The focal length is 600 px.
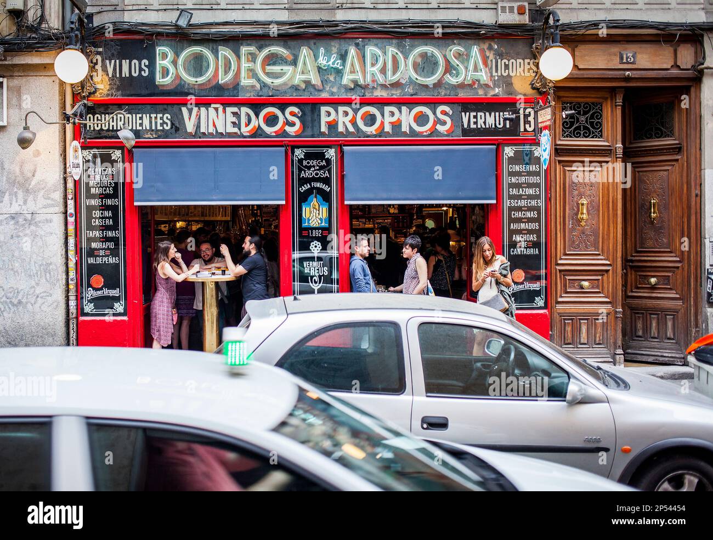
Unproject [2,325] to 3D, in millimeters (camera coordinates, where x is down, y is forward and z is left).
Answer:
(859, 9156, 5435)

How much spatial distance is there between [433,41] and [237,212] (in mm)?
4524

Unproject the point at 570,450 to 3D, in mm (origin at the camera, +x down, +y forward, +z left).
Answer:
(1221, 4035, -1449)

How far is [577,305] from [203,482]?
8502 mm

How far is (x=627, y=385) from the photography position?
4398mm

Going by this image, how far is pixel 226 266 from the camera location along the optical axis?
31.8 ft

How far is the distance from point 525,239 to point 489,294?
1.93 metres

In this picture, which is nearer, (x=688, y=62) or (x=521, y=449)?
(x=521, y=449)

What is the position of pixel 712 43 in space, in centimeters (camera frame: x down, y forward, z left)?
(-356, 936, -558)

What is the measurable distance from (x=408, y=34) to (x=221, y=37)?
292 centimetres

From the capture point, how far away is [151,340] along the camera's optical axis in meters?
9.84

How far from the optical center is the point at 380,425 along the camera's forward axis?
2.86 metres

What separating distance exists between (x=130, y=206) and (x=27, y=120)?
204 centimetres

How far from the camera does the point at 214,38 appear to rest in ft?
30.4

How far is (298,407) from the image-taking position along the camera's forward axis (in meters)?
2.49

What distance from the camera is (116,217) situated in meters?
9.23

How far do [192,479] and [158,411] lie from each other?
27 centimetres

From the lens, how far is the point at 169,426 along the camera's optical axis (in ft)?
6.84

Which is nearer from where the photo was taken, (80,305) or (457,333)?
(457,333)

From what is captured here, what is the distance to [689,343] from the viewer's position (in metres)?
9.44

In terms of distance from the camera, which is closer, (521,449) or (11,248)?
(521,449)
